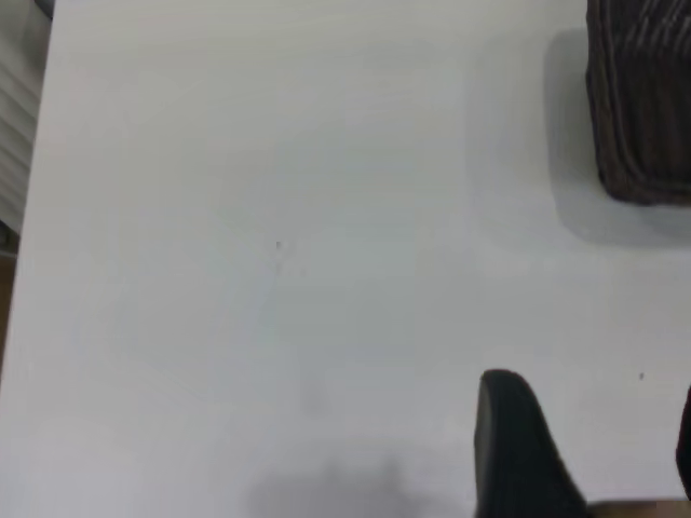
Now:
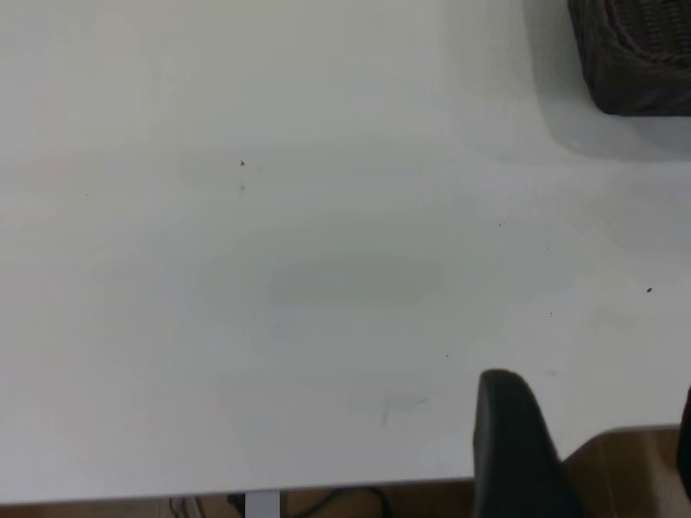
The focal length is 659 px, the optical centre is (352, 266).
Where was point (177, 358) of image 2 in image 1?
[222, 435]
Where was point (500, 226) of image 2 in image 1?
[511, 313]
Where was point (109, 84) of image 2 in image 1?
[155, 168]
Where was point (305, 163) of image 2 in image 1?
[334, 248]
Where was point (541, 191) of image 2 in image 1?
[551, 279]
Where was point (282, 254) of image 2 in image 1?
[313, 337]
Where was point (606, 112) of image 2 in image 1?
[616, 199]
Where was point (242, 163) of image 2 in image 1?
[277, 248]
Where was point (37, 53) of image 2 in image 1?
[88, 135]
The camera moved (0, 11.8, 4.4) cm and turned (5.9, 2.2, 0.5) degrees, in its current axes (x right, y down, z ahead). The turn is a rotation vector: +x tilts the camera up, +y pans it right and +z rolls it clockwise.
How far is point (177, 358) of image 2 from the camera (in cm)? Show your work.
Match in image 1: (222, 435)
Lens distortion: small
Without the rotation = (222, 435) rotated by (-5.9, -2.2, -0.5) degrees = (193, 513)
Parallax in y = 513 - 358 = 155 px
Pixels from centre = 513 - 266 = 247 px
Depth = (focal length * move down - pixels from centre * move ahead) / parallax = (659 * 11.8 - 247 * 4.4) / 155 = (7776.2 - 1086.8) / 155 = 6689.4 / 155 = 43.2 cm
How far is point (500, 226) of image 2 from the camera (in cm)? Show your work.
Match in image 1: (511, 313)
Lens distortion: small
Without the rotation = (511, 313) rotated by (-5.9, -2.2, -0.5) degrees = (487, 380)
Parallax in y = 380 - 226 = 154 px
Pixels from centre = 380 - 266 = 114 px
Depth = (focal length * move down - pixels from centre * move ahead) / parallax = (659 * 11.8 - 114 * 4.4) / 154 = (7776.2 - 501.6) / 154 = 7274.6 / 154 = 47.2 cm
